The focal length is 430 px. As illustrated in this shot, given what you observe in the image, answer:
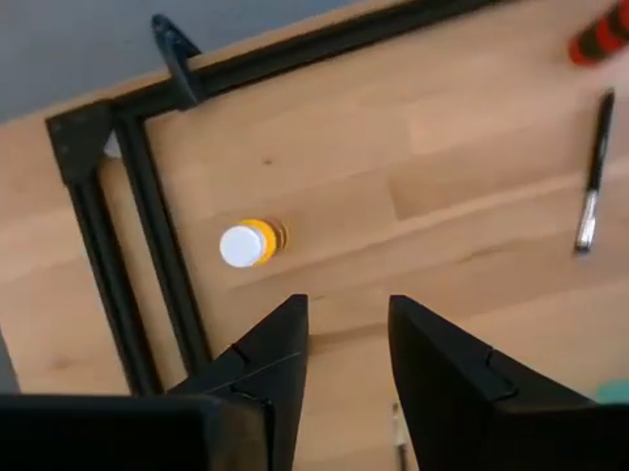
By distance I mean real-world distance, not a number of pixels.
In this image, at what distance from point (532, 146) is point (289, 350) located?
34.1 cm

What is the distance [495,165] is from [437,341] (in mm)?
310

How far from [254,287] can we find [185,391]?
12.36 inches

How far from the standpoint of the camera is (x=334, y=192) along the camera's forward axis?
1.186 feet

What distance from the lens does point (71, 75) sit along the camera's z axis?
1232mm

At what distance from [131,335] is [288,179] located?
0.629 feet

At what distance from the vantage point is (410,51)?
1.147ft

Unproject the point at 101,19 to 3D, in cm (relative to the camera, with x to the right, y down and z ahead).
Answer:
(-61.8, -62.8, 121.7)

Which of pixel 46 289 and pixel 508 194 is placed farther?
pixel 46 289

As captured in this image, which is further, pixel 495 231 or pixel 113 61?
pixel 113 61

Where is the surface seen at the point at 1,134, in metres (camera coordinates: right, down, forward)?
(-0.283, -0.091, 0.377)

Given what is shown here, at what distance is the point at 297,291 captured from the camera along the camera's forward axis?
36.9cm

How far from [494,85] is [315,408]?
31.2 cm

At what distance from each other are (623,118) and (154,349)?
0.441 meters

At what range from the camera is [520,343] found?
0.357 meters

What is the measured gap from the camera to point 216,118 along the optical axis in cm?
36.5

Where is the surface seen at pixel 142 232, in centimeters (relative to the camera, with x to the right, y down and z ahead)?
(-15.4, -0.2, 37.6)

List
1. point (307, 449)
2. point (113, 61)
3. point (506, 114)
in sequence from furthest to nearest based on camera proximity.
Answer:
point (113, 61), point (307, 449), point (506, 114)

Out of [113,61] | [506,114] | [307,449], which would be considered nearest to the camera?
[506,114]

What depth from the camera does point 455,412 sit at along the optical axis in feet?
0.221

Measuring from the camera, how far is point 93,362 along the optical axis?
38.6 cm

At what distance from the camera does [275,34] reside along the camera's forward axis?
1.146 feet
